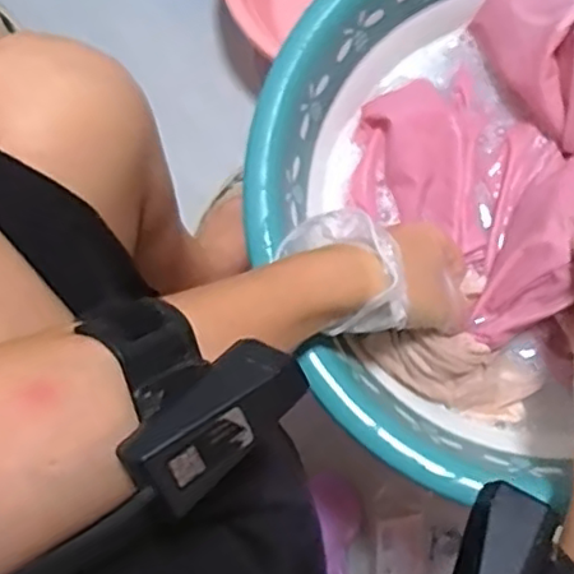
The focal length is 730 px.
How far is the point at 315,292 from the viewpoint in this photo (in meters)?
0.36

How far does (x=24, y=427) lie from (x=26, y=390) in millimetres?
13

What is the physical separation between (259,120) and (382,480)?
0.43 m

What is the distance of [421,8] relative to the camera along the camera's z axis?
1.586 feet

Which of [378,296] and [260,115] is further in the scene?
[260,115]

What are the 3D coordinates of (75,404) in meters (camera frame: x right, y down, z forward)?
(-0.076, 0.043, 0.286)

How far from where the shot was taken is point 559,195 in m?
0.43

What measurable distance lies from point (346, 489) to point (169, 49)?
55.0 centimetres

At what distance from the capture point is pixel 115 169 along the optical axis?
1.304 feet

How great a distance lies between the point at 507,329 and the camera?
0.44 metres

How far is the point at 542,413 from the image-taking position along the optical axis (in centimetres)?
46.3

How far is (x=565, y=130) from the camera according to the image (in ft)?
1.53

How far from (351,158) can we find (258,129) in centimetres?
9.2

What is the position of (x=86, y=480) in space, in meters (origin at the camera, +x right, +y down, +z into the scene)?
(-0.071, 0.069, 0.282)

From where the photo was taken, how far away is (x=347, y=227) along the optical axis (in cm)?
40.5

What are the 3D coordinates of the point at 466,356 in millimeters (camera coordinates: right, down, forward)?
(112, 43, 447)

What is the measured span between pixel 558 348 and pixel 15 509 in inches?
13.20

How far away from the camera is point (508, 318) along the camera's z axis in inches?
17.56

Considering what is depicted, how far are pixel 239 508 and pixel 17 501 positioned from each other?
14.6 cm
